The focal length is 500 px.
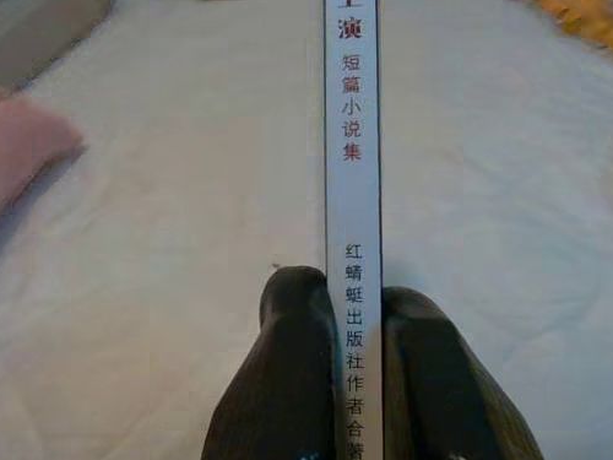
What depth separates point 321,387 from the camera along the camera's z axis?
65mm

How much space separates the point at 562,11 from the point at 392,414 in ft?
2.588

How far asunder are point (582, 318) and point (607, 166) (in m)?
0.175

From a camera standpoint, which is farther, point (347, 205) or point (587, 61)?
point (587, 61)

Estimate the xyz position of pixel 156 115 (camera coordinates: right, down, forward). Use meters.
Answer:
(-0.184, -0.139, 0.619)

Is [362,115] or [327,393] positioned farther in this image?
[362,115]

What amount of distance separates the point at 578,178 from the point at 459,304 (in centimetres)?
17.6

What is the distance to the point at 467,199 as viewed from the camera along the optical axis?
1.340ft

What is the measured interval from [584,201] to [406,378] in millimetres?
380

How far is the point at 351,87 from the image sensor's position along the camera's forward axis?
0.085 meters

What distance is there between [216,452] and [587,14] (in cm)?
78.2

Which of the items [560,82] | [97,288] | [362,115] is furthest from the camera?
[560,82]

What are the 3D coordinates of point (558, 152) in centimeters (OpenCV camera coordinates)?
(22.4, -6.8, 44.4)

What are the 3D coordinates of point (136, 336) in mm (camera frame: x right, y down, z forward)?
(-117, 74, 342)

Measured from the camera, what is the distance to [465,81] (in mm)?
582

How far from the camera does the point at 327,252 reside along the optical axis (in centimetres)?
8.4

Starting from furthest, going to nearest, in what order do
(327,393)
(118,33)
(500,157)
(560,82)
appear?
1. (118,33)
2. (560,82)
3. (500,157)
4. (327,393)

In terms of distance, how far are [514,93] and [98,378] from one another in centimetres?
48.9

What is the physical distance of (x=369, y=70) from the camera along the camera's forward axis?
85 mm

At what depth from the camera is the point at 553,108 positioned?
506mm

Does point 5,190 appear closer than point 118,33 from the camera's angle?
Yes

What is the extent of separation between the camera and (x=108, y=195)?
0.482 metres

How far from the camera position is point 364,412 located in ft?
0.262
